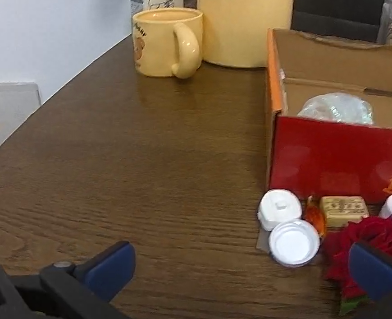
Prompt: What distance is the white cap at <279, 209> from the camera at in inches?
Response: 8

Prompt: farther from camera: the round lid at <294, 243> or pixel <287, 174>?
Response: pixel <287, 174>

Prompt: i need the depth for pixel <222, 318>
(Unit: inches)
Response: 7

Prompt: Which is farther from the spot the photo was taken from, the gold-wrapped block at <344, 211> or pixel <149, 178>?
Response: pixel <149, 178>

Prompt: So is pixel <325, 310> further from the camera than 5.2in, would you say? Reply YES or NO.
Response: YES

